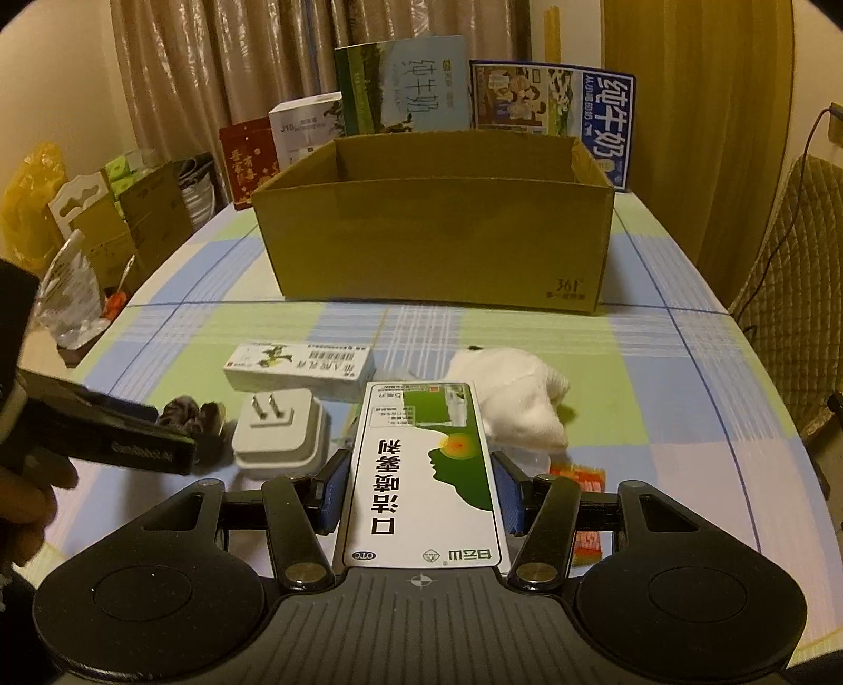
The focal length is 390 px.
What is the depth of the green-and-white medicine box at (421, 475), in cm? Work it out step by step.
Physical size ≈ 4.2 cm
Opposite edges: (352, 477), (493, 473)
Size in the image = √((493 − 352)² + (477 − 473)²) = 141 px
Depth = focal length × physical size ÷ size in the image = 390 × 4.2 ÷ 141 = 11.6 cm
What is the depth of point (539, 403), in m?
0.222
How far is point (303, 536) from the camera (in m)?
0.069
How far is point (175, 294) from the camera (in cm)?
46.3
